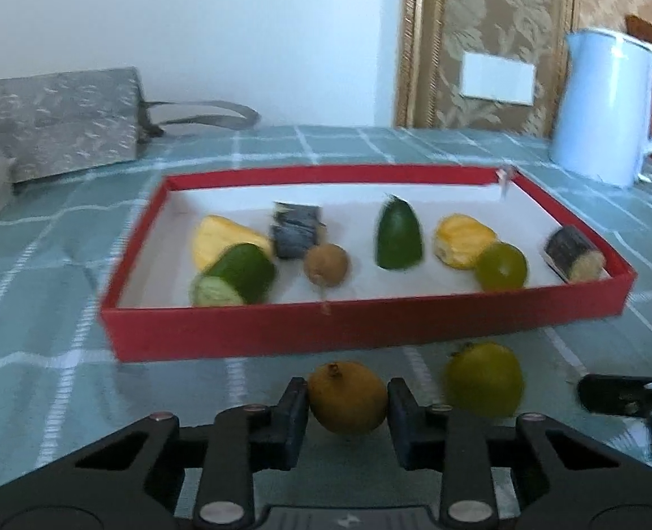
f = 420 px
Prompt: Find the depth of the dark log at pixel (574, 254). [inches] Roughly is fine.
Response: 10 inches

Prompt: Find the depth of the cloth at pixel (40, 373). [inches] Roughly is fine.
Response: 7 inches

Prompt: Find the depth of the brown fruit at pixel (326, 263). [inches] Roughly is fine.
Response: 10 inches

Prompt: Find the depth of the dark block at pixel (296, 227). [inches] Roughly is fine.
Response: 10 inches

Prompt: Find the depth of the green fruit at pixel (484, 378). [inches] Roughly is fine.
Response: 6 inches

